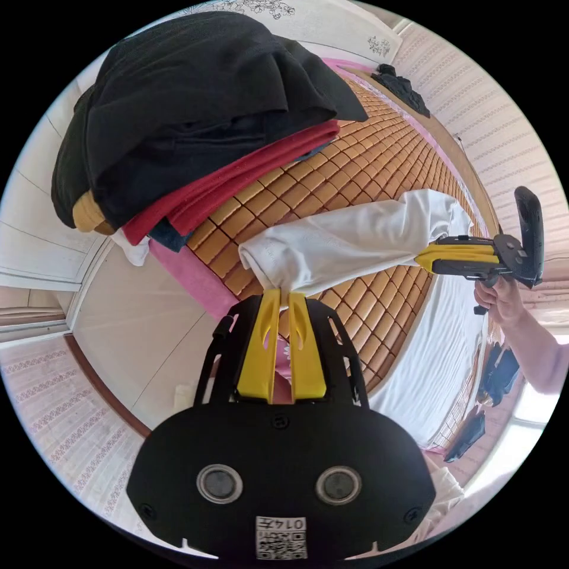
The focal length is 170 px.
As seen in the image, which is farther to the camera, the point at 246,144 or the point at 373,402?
the point at 373,402

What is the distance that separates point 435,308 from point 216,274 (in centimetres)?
34.3

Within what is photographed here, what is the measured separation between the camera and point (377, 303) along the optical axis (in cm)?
20.1

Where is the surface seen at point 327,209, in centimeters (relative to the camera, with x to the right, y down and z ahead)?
(5.0, -10.2, 19.3)

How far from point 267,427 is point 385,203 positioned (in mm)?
282

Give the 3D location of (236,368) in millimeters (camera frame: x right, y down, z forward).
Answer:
(-22, 34, 66)

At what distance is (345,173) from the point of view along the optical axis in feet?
0.666

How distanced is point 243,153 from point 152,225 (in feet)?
0.282

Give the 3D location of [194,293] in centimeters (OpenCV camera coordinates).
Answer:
(-11.4, 0.4, 18.6)

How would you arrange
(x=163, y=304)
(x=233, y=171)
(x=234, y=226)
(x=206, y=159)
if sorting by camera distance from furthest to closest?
(x=163, y=304), (x=234, y=226), (x=233, y=171), (x=206, y=159)

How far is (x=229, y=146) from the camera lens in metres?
0.082

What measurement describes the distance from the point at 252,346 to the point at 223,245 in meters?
0.126

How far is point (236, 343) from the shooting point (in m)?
0.077

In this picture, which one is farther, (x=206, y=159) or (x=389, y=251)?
(x=389, y=251)

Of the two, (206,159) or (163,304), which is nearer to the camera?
(206,159)

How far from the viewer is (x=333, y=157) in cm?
20.2

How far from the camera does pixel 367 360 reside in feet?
0.634

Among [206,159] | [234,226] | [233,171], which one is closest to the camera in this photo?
[206,159]

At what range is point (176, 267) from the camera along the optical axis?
0.173 metres

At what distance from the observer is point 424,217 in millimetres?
214

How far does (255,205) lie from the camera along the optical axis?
17.4 centimetres

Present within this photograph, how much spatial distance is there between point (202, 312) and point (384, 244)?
63.5 centimetres
